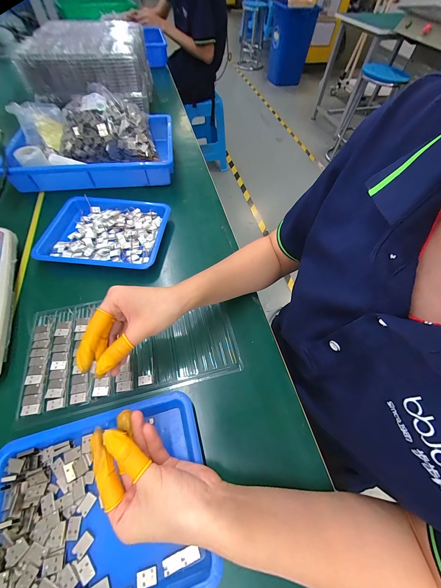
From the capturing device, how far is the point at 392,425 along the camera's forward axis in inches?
7.25

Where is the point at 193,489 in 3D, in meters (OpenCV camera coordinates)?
(-0.023, 0.167, 0.210)

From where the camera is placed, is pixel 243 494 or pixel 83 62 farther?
pixel 83 62

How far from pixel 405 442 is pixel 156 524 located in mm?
206

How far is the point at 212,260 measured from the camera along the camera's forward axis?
0.46 meters

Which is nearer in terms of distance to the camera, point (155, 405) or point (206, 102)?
point (155, 405)

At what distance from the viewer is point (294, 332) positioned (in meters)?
0.30

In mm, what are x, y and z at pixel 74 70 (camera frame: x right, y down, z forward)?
(-390, -598, 610)

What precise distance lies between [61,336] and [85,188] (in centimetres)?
37.2

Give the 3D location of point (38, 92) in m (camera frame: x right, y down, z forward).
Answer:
(-0.493, -0.549, 0.626)

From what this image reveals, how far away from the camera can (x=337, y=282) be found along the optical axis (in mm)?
225

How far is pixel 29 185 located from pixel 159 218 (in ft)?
0.99

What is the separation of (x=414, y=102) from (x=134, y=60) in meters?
0.74

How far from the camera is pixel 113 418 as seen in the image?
291 millimetres

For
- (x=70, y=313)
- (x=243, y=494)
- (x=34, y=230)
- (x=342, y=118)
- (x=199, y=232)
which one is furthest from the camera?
(x=342, y=118)

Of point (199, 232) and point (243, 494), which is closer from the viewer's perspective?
point (243, 494)

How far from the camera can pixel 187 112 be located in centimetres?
152.5

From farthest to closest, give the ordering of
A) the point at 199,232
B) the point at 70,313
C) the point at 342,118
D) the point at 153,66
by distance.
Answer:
1. the point at 342,118
2. the point at 153,66
3. the point at 199,232
4. the point at 70,313

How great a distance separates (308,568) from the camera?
20.1 centimetres

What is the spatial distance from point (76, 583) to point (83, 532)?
3.3 centimetres

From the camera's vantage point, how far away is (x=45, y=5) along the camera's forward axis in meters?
1.00

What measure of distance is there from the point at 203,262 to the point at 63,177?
1.193ft

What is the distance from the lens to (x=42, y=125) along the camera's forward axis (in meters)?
0.57
